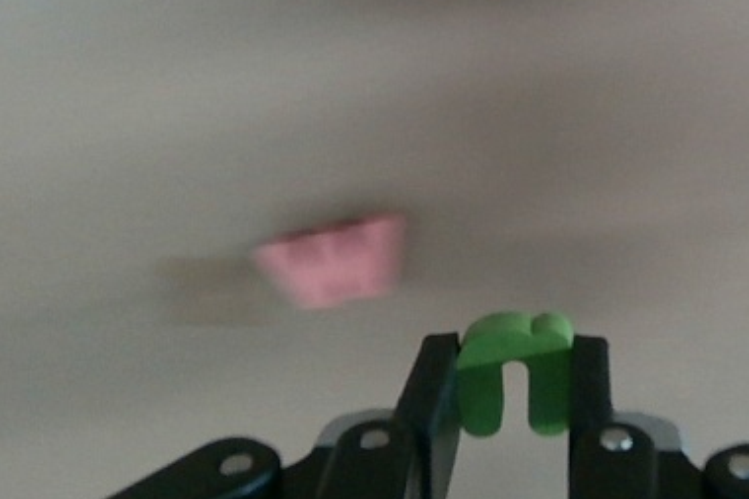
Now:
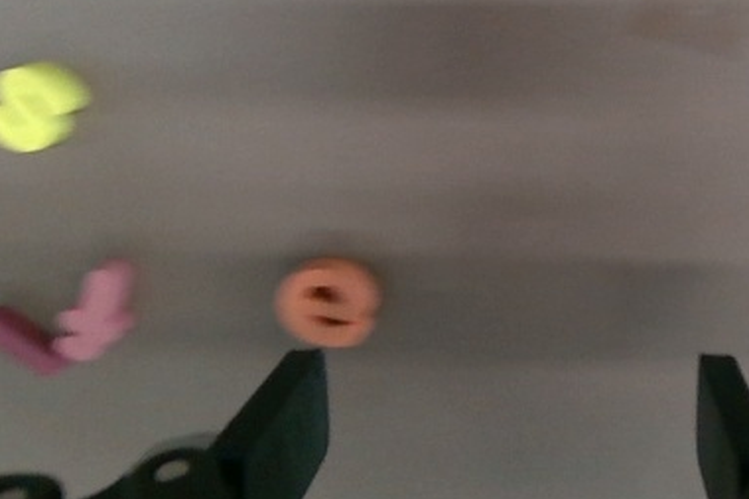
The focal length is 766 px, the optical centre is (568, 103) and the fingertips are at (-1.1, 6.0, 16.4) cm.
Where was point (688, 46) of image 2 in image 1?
[214, 322]
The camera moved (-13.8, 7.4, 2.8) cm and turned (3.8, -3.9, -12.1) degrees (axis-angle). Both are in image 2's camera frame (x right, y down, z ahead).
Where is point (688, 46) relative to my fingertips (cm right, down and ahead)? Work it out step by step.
In image 1: (214, 322)
Lens distortion: small
Corrected for the turn = (214, 322) rotated by (-3.8, 3.9, 12.1) degrees = (227, 297)
Disparity in x = 227 − 688 = -461 px
Pixels from centre = 227 − 568 = -341 px
Depth = (focal length × move right − pixels from centre × move ahead) ÷ disparity = (766 × (-13.8) − (-341) × 2.8) ÷ (-461) = (-10570.8 − (-954.8)) ÷ (-461) = -9616 ÷ (-461) = 20.9 cm
Right of the camera = (x − centre x) × depth ÷ focal length = (688 − 568) × 20.9 ÷ 766 = 3.3 cm
Down from the camera = (y − centre y) × depth ÷ focal length = (46 − 103) × 20.9 ÷ 766 = -1.6 cm
Offset = (right, down, depth) − fingertips = (3.3, -1.6, 20.9) − (-1.1, 6.0, 16.4) = (4.4, -7.6, 4.5) cm
Between the fingers? no
